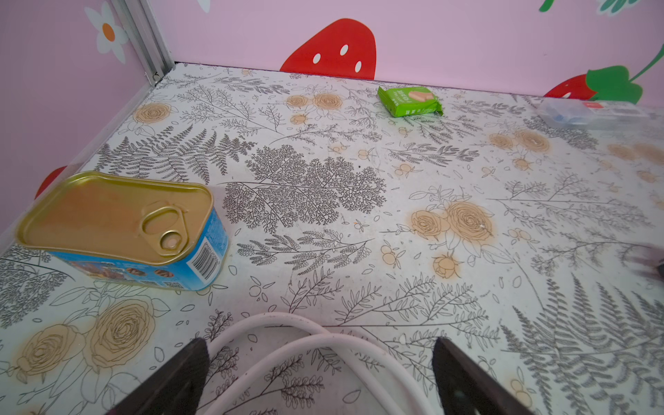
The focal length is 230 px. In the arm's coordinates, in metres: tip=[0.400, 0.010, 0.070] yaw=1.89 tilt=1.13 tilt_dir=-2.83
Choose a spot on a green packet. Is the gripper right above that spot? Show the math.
Green packet: pixel (404, 101)
Where the gripper would land: (318, 372)
Gap right in the picture ≈ 0.108 m
Gap up in the picture ≈ 0.270 m
Picture right, in the arm's axes = (cos(yaw), sin(yaw)) = (cos(1.89), sin(1.89)) = (-0.314, 0.949)
Picture up, in the arm's axes = (-sin(yaw), cos(yaw)) = (-0.949, -0.314)
Move = gap right × picture right + gap up × picture up = 0.108 × (-0.314, 0.949) + 0.270 × (-0.949, -0.314) = (-0.290, 0.018) m
Goal = tip + move = (0.400, 0.010) + (-0.290, 0.018) = (0.110, 0.028) m
Distance to move = √((-0.290)² + 0.018²) = 0.291 m
Lined up (within 0.02 m)? 0.291 ≥ 0.02, so no
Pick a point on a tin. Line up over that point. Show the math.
Tin: pixel (135, 231)
Where the gripper would land: (318, 372)
Gap right in the picture ≈ -0.107 m
Gap up in the picture ≈ 0.059 m
Picture right, in the arm's axes = (cos(yaw), sin(yaw)) = (cos(1.89), sin(1.89)) = (-0.314, 0.949)
Picture up, in the arm's axes = (-sin(yaw), cos(yaw)) = (-0.949, -0.314)
Move = gap right × picture right + gap up × picture up = -0.107 × (-0.314, 0.949) + 0.059 × (-0.949, -0.314) = (-0.022, -0.120) m
Goal = tip + move = (0.400, 0.010) + (-0.022, -0.120) = (0.378, -0.110) m
Distance to move = √((-0.022)² + (-0.120)²) = 0.122 m
Lined up before moving (within 0.02 m)? 0.122 ≥ 0.02, so no
